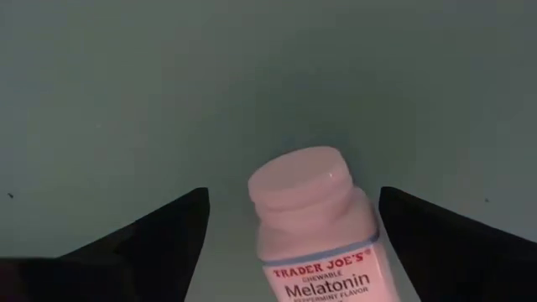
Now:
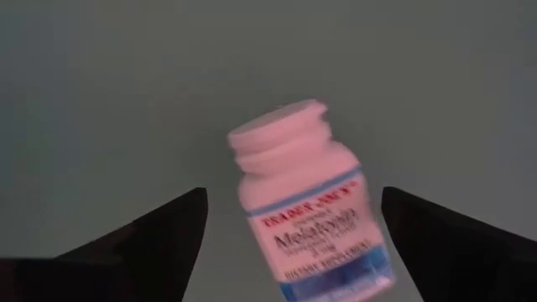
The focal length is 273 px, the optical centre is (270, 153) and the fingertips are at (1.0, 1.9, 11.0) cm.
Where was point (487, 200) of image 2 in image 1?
out of view
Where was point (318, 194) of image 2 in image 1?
[331, 257]
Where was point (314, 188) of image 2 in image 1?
[326, 251]
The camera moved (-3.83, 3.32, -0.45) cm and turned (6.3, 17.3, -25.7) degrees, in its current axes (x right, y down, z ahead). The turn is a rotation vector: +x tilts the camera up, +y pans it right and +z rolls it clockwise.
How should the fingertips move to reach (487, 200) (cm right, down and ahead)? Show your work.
In image 1: out of view, so can't triangulate
Depth by eye ≈ 15.3 cm
Right of the camera ≈ 12.4 cm
Down from the camera ≈ 2.6 cm
Offset = (right, down, depth) − fingertips = (12.4, 2.6, 15.3) − (1.0, 1.9, 11.0) = (11.4, 0.7, 4.3) cm
Between the fingers? no
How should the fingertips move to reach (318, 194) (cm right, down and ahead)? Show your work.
In image 1: (331, 257)
Lens distortion: small
With the camera's turn undone = (331, 257) rotated by (-6.3, -17.3, 25.7) degrees = (190, 291)
Disparity in x = 190 − 318 = -128 px
Pixels from centre = 190 − 270 = -80 px
Depth = (focal length × move right − pixels from centre × move ahead) / disparity = (273 × (-3.83) − (-80) × (-0.45)) / (-128) = (-1045.59 − 36) / (-128) = -1081.59 / (-128) = 8.4 cm
Right of the camera = (x − centre x) × depth / focal length = (318 − 270) × 8.4 / 273 = 1.5 cm
Down from the camera = (y − centre y) × depth / focal length = (194 − 153) × 8.4 / 273 = 1.3 cm
Offset = (right, down, depth) − fingertips = (1.5, 1.3, 8.4) − (1.0, 1.9, 11.0) = (0.5, -0.6, -2.6) cm
Between the fingers? maybe
